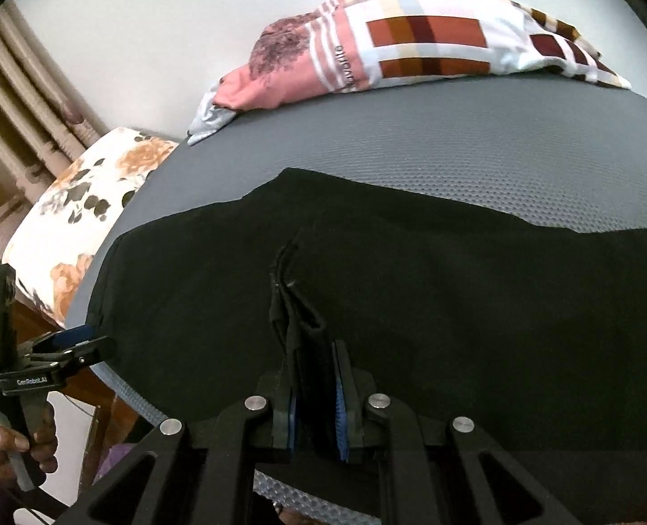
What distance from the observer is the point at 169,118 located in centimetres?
70.3

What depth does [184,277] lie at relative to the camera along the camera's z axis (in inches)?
8.89

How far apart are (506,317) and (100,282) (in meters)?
0.426

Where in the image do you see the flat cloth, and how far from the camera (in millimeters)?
(471, 314), 125 millimeters

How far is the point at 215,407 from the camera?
0.150m

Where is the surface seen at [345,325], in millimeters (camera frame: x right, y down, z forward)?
(12, 33, 144)

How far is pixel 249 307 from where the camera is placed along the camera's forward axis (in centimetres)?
18.4

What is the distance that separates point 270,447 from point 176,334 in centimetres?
17.0

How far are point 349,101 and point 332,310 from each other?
359 mm

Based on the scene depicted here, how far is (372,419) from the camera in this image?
70mm

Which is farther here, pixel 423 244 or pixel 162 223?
pixel 162 223

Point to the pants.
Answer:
[296,295]

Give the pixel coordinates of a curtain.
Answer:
(9,107)

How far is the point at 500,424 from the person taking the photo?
0.302 feet

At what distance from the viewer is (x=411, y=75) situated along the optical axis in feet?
1.070

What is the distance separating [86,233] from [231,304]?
1.934ft

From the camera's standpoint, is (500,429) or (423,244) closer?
(500,429)

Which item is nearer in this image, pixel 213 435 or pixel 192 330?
pixel 213 435

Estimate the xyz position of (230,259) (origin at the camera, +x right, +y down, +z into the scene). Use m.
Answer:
(-0.075, -0.003, 0.217)

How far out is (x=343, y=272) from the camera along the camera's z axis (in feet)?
0.542
